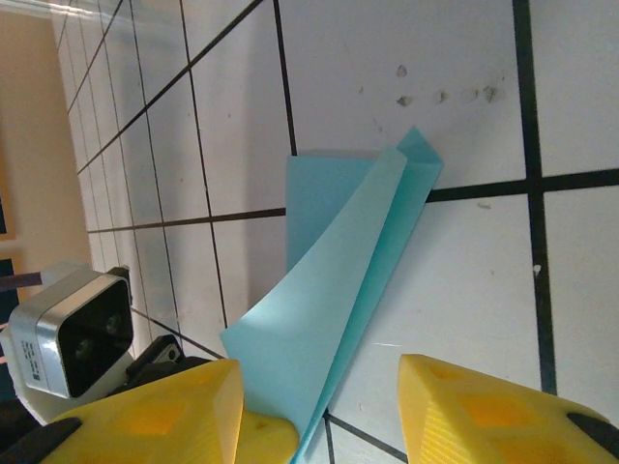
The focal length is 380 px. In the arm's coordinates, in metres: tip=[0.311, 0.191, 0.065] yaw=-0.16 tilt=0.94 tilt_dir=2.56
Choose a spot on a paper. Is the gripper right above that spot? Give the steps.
Paper: at (353, 208)
Spot straight below the gripper: (443, 324)
Error right in the image ≈ -0.029 m
Error up in the image ≈ 0.038 m
Image right, in the arm's axes = (cos(yaw), sin(yaw)) = (cos(-0.16), sin(-0.16)) = (0.987, -0.159)
Image up, in the arm's axes = (-sin(yaw), cos(yaw)) = (0.159, 0.987)
Move = error right * image right + error up * image up = -0.029 * (0.987, -0.159) + 0.038 * (0.159, 0.987) = (-0.023, 0.042) m
New position = tip + move = (0.311, 0.191) + (-0.023, 0.042) = (0.288, 0.233) m
Distance to move = sqrt((-0.023)^2 + 0.042^2) = 0.048 m
Lined up (within 0.02 m)? 0.048 >= 0.02, so no
